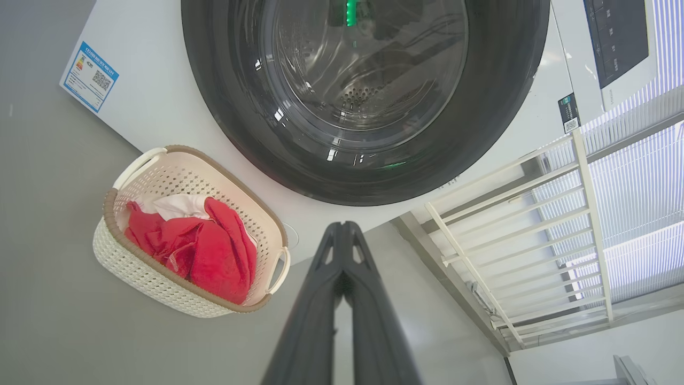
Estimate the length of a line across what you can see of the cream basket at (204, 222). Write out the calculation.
Physical size ≈ 25.6 cm
Edge pixels: (153, 297), (236, 178)
Size in pixels = √((236 - 153)² + (297 - 178)²) = 145 px
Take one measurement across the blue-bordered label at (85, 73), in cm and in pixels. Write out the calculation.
Physical size ≈ 7.3 cm
Edge pixels: (72, 63), (109, 91)
Size in pixels = √((109 - 72)² + (91 - 63)²) = 46 px
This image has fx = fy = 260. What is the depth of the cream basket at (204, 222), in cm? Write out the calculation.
Depth = focal length × physical size / size in pixels = 260 × 25.6 / 145 = 45.9 cm
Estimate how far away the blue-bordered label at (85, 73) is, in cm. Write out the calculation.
Depth = focal length × physical size / size in pixels = 260 × 7.3 / 46 = 41.3 cm
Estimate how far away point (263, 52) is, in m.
0.401
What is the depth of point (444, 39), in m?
0.368
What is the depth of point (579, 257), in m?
2.002
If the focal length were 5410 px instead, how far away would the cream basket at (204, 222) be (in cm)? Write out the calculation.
Depth = focal length × physical size / size in pixels = 5410 × 25.6 / 145 = 955.1 cm
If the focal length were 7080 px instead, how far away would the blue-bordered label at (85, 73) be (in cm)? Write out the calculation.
Depth = focal length × physical size / size in pixels = 7080 × 7.3 / 46 = 1123.6 cm
